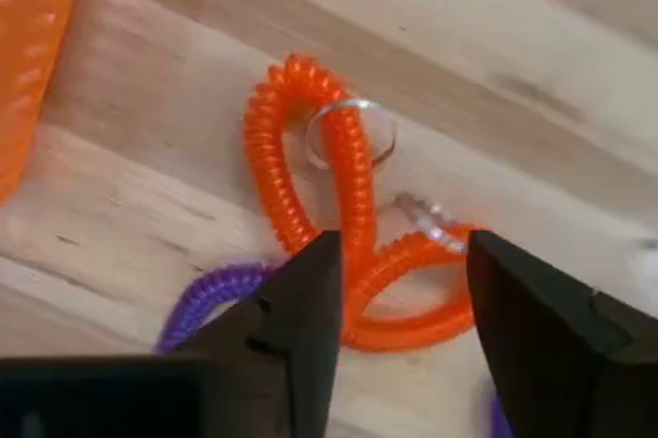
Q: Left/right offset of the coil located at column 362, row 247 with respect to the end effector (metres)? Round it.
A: Should be 0.01 metres left.
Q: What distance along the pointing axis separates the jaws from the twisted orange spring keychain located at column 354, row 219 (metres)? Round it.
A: 0.03 metres forward.
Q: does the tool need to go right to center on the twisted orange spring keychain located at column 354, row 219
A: nope
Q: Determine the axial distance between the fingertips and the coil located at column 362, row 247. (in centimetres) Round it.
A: 3 centimetres from the fingertips.
